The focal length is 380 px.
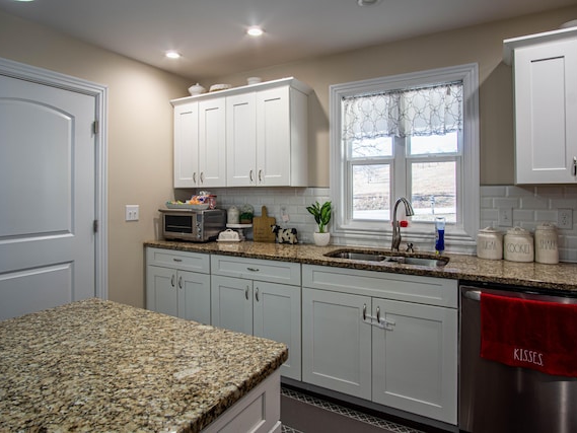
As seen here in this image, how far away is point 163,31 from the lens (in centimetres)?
267

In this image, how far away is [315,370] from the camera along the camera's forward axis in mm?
2519

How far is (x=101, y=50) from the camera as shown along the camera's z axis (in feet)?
9.65

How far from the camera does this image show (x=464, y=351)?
6.73 ft

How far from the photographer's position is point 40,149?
2553 millimetres

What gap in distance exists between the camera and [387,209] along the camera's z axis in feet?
9.86

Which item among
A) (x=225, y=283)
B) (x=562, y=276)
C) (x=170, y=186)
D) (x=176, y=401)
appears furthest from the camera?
(x=170, y=186)

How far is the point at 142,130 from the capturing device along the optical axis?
3.29m

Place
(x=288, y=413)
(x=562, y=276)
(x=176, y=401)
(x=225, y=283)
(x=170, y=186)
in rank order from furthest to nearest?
(x=170, y=186), (x=225, y=283), (x=288, y=413), (x=562, y=276), (x=176, y=401)

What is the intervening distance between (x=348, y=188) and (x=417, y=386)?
1560 millimetres

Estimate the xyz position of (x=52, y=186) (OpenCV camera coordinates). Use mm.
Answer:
(-1645, -212, 2634)

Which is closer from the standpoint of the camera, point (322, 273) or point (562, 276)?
point (562, 276)

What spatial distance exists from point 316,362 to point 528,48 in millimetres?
2274

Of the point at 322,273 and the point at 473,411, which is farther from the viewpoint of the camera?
the point at 322,273

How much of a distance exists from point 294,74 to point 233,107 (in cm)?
60

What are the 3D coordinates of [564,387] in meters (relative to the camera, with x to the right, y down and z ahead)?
(1.29, 0.80, 1.82)

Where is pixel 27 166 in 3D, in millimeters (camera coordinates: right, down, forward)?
(-1718, -328, 2492)

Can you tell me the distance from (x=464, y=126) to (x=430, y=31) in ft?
2.34

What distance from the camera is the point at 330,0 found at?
227cm

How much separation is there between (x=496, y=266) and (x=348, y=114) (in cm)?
158

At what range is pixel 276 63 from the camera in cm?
334

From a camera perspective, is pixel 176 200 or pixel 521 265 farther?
pixel 176 200

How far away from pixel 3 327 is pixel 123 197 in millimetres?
2027
